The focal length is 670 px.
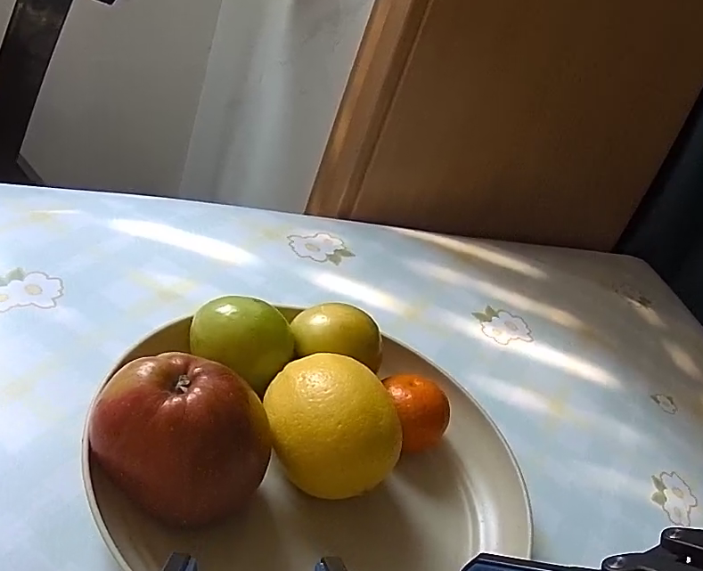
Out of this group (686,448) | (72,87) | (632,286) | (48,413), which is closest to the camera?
(48,413)

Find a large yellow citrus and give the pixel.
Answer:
[333,424]

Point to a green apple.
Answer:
(242, 337)

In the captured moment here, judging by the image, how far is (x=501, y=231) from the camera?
585mm

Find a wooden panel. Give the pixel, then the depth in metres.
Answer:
(532, 32), 0.467 metres

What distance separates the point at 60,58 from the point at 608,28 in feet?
2.503

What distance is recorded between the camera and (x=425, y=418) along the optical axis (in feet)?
0.964

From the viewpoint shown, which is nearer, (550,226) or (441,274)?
(441,274)

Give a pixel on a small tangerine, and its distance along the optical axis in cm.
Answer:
(418, 411), 29.4 cm

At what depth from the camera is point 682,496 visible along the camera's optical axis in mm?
365

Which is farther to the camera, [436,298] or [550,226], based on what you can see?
[550,226]

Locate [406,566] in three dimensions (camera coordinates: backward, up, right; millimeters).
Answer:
(-257, -115, 25)

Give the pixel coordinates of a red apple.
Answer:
(180, 435)

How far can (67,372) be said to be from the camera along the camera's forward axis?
28.1 cm

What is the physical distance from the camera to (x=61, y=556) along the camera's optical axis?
0.209 metres

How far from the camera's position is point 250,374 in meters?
0.276

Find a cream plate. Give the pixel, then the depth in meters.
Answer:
[478, 515], 0.287 meters

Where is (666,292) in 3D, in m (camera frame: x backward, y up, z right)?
(-0.619, 0.005, 0.319)

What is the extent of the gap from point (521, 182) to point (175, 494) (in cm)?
43.4

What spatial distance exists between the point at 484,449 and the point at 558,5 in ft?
1.117

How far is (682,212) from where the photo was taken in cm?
62.1

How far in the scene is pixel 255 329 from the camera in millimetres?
280

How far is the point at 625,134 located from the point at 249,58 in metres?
0.461
